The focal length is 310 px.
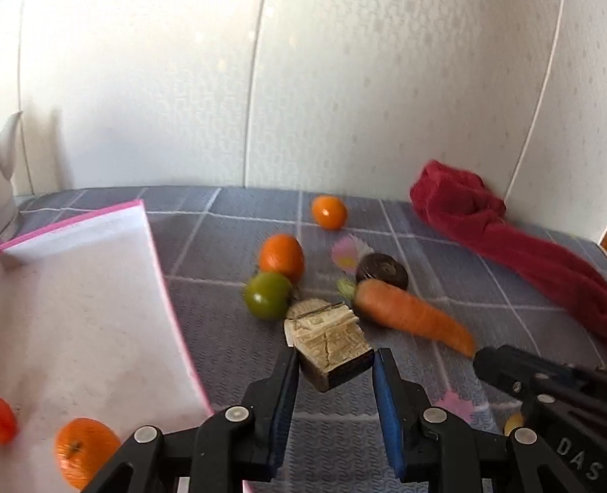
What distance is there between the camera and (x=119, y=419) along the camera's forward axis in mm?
131

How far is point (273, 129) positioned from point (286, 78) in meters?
0.066

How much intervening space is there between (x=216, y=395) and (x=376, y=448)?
9.6cm

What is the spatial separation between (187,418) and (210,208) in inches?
9.41

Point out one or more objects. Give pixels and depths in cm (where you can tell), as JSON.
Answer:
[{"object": "carrot", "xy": [411, 314], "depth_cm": 20.1}, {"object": "green tomato", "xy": [268, 294], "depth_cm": 19.7}, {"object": "red towel", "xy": [536, 267], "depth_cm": 26.2}, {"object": "pink-rimmed white tray", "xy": [87, 307], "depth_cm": 19.5}, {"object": "orange", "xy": [85, 449]}, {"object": "pale cut root chunk", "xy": [329, 344], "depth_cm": 11.2}]

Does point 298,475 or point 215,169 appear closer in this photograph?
point 298,475

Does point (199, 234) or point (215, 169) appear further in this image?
point (215, 169)

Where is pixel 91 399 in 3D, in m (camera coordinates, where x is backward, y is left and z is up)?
(-0.137, 0.133, -0.087)

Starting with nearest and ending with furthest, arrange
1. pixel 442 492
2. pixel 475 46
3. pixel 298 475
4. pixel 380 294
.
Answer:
pixel 442 492 → pixel 298 475 → pixel 380 294 → pixel 475 46

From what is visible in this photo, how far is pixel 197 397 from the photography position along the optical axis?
0.154 meters

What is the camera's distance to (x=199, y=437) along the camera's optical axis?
6.5 centimetres

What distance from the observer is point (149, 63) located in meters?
0.294

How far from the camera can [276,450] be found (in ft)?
0.223

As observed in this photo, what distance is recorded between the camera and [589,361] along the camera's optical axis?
185 mm

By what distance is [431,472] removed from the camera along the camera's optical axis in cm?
5.6

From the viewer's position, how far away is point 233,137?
0.362 metres

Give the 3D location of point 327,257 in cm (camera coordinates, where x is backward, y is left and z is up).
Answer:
(-28.1, -2.2, -1.0)

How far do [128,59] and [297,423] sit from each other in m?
0.424
